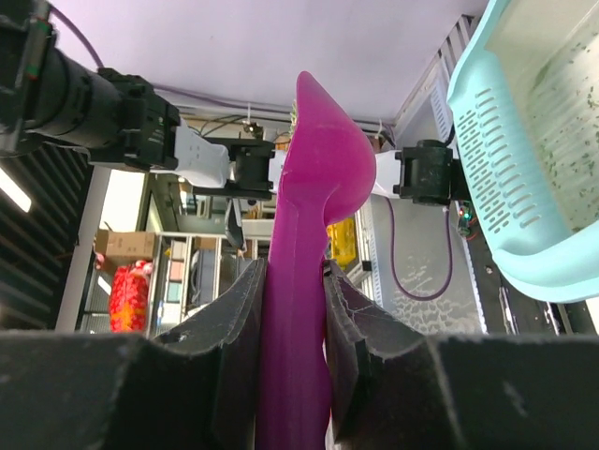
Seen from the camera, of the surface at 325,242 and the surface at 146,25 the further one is the surface at 146,25.
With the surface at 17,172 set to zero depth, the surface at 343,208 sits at -108 inches.
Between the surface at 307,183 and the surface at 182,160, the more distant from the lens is the surface at 182,160.
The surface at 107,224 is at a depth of 157 inches.
